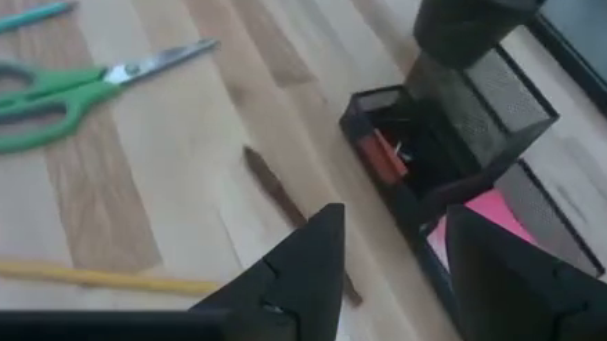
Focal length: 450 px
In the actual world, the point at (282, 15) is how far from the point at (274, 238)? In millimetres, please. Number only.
236

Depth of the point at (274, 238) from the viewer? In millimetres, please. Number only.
321

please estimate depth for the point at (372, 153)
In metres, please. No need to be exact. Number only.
0.35

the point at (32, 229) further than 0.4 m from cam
no

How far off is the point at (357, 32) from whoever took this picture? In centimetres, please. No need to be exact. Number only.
46

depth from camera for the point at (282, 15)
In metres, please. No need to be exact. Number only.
0.44

